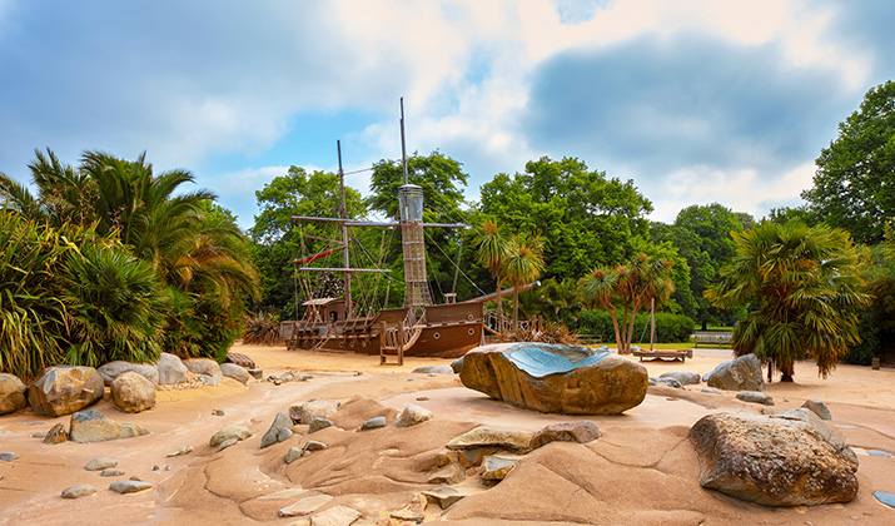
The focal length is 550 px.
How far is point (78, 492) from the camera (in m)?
5.33
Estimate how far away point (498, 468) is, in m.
4.66
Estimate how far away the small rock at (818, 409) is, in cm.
696.9
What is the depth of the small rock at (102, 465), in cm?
633.2
